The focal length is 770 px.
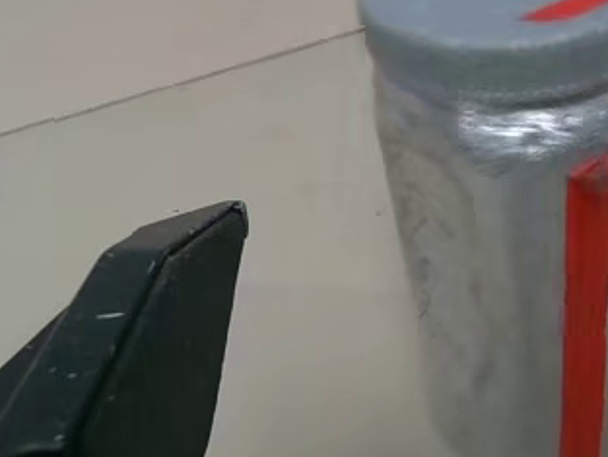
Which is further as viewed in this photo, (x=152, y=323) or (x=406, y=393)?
(x=406, y=393)

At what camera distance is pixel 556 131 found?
0.335ft

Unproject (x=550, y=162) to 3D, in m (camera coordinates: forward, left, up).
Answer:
(0.104, -0.034, 0.009)

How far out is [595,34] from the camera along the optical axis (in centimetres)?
9.8

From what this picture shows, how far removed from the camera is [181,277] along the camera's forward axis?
81 millimetres

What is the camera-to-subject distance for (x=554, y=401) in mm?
138

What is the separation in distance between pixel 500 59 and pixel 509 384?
0.07 metres

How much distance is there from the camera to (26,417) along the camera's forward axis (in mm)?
65

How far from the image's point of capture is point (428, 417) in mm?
172

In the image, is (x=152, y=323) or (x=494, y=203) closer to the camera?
(x=152, y=323)

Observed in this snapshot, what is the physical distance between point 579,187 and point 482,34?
0.03 meters

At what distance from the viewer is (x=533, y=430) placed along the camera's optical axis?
0.14 metres

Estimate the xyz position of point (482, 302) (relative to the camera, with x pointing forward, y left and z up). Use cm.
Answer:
(12.5, -3.0, -1.2)

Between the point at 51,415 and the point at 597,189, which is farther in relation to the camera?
the point at 597,189

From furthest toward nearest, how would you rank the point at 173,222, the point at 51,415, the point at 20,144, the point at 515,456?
the point at 20,144 > the point at 515,456 > the point at 173,222 > the point at 51,415

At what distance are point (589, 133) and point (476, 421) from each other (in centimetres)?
7.2

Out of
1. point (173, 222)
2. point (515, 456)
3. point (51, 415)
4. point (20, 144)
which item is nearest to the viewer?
point (51, 415)

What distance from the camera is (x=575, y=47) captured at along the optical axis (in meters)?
0.10

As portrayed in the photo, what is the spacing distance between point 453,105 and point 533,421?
0.229 feet

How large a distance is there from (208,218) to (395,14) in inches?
1.63

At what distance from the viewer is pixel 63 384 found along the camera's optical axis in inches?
2.64

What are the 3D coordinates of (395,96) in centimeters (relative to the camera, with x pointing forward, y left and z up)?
(11.3, -1.4, 2.0)

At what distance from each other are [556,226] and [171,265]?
5.9 centimetres
